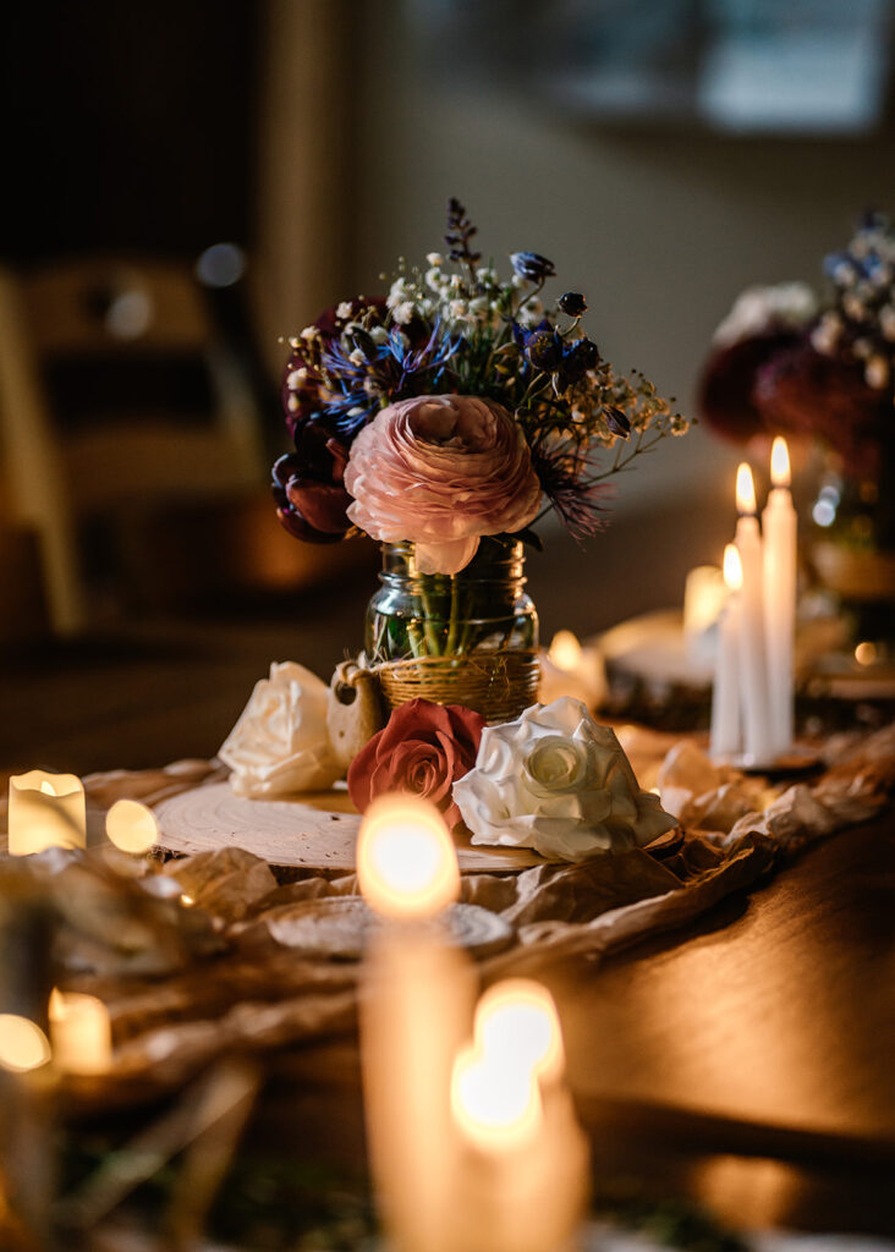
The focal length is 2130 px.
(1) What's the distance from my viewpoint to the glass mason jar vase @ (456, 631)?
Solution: 1067 mm.
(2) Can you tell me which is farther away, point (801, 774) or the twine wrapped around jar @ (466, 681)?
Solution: Point (801, 774).
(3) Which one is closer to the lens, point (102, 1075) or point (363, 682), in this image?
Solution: Point (102, 1075).
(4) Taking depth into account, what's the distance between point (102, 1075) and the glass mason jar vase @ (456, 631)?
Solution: 339 mm.
